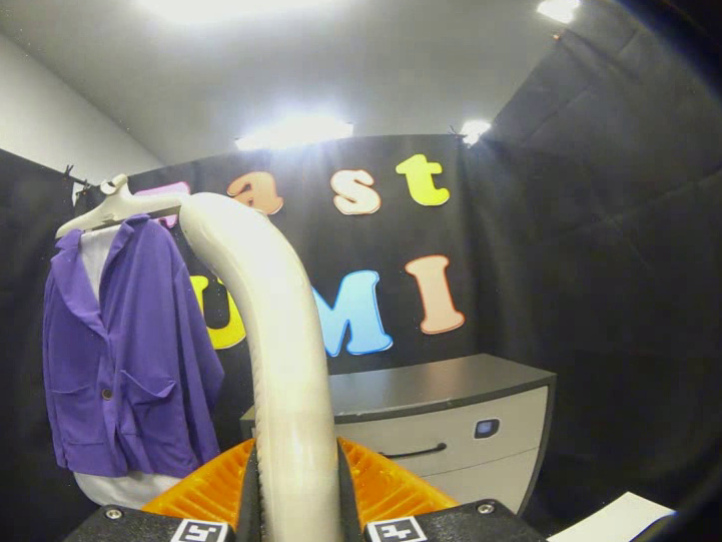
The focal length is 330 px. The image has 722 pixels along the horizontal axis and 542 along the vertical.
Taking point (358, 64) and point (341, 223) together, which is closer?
point (341, 223)

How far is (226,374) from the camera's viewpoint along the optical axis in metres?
0.971

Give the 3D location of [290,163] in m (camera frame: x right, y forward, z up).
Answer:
(-0.274, 1.288, 0.520)

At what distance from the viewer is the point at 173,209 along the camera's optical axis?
0.591 m

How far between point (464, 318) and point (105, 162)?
2997 millimetres

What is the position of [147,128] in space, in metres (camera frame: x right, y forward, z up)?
(-2.061, 2.551, 1.765)

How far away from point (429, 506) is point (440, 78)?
10.748 ft

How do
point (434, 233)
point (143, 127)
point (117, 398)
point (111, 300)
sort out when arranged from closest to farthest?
point (117, 398) → point (111, 300) → point (434, 233) → point (143, 127)

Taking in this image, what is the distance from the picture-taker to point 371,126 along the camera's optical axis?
10.720ft

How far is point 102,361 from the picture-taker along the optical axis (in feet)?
1.414

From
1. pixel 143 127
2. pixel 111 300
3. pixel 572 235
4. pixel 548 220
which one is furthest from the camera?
pixel 143 127

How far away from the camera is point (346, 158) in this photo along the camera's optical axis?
1304 millimetres

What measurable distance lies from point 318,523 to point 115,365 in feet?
1.789

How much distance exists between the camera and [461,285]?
3.673 feet

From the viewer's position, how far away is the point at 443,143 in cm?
133.1

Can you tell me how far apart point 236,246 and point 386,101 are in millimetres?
3303

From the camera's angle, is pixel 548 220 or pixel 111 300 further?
pixel 548 220

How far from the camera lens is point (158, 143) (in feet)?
9.440

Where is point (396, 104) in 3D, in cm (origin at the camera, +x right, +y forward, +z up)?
(43.0, 288.2, 189.1)

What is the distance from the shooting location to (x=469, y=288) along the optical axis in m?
1.117

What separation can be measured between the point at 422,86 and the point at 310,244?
8.228ft

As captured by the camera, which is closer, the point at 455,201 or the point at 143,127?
the point at 455,201

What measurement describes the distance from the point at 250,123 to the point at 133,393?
3.297m
